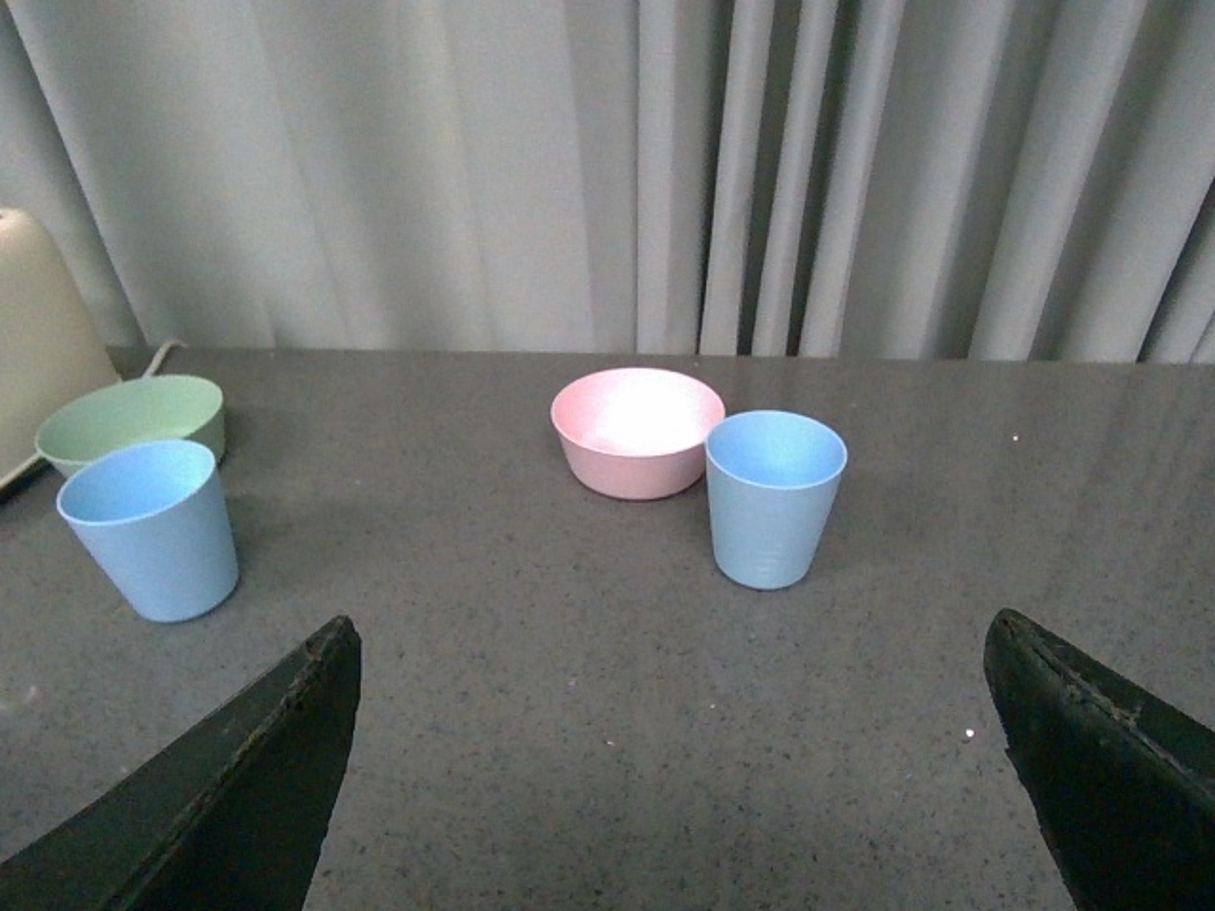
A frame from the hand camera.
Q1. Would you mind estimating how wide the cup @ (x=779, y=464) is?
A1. roughly 65mm

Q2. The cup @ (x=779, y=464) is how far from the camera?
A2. roughly 452mm

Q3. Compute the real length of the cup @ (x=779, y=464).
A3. roughly 103mm

